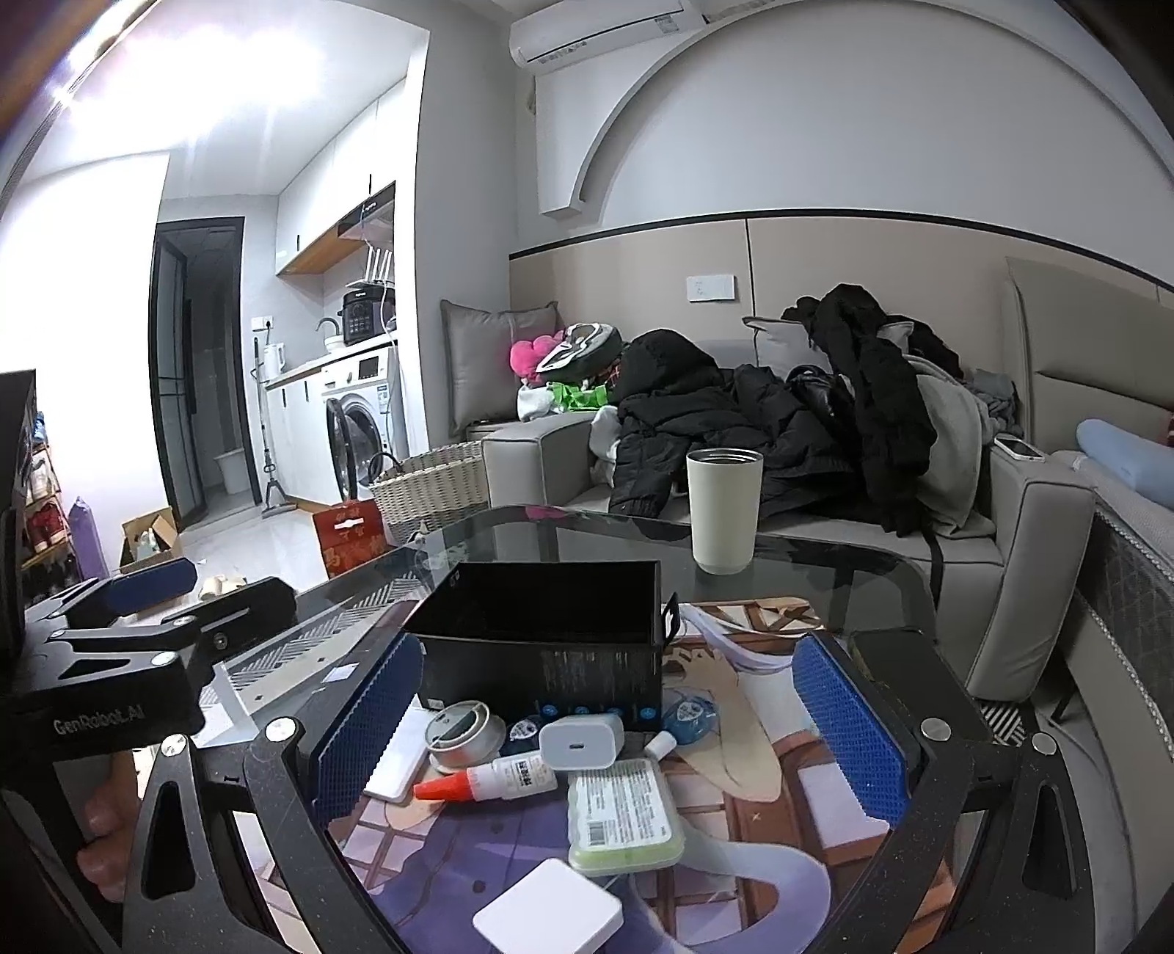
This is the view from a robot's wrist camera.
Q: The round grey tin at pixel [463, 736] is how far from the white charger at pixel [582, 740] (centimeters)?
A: about 7.6 cm
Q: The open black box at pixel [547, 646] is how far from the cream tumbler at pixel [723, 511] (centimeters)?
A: about 26.7 cm
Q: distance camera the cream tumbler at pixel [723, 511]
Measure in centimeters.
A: about 46.0 cm
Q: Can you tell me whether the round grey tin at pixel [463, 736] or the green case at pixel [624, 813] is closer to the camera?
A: the green case
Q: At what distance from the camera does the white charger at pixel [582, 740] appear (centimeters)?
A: about 22.2 cm
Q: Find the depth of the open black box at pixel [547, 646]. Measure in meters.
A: about 0.259 m
